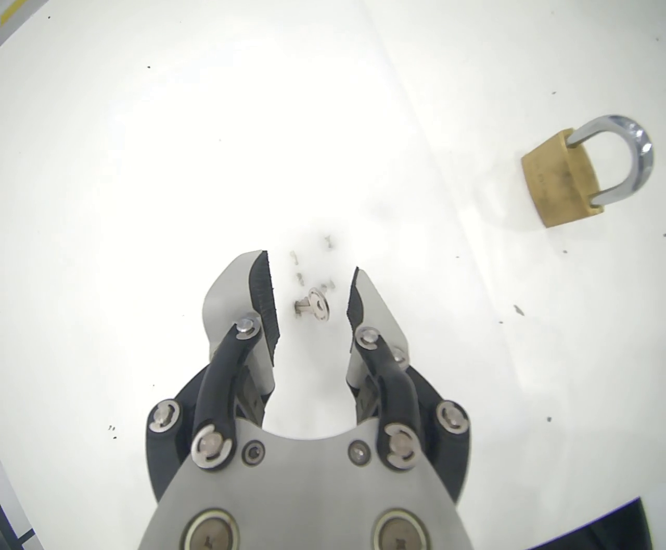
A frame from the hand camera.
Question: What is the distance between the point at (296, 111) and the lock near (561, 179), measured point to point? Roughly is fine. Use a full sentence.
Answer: In the real scene, the point at (296, 111) and the lock near (561, 179) are separated by 6 inches, point to point.

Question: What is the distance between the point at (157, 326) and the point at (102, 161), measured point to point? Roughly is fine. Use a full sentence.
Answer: In the real scene, the point at (157, 326) and the point at (102, 161) are separated by 5 inches, point to point.

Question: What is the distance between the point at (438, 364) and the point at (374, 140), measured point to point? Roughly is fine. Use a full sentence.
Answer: In the real scene, the point at (438, 364) and the point at (374, 140) are separated by 6 inches, point to point.

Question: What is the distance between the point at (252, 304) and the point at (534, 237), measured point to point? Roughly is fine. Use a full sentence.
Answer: In the real scene, the point at (252, 304) and the point at (534, 237) are separated by 7 inches, point to point.

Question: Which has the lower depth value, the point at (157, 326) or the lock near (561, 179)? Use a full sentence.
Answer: Checking the point at (157, 326) against the lock near (561, 179), the one with less depth is the lock near (561, 179).

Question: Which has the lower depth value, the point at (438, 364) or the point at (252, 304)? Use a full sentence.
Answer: Of the point at (252, 304) and the point at (438, 364), the one nearer the lens is the point at (252, 304).

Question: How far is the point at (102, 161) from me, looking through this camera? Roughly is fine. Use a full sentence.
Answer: Seen from the camera, the point at (102, 161) lies at a depth of 7 inches.

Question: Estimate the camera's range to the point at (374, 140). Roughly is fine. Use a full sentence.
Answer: The point at (374, 140) has a depth from the camera of 6 inches.

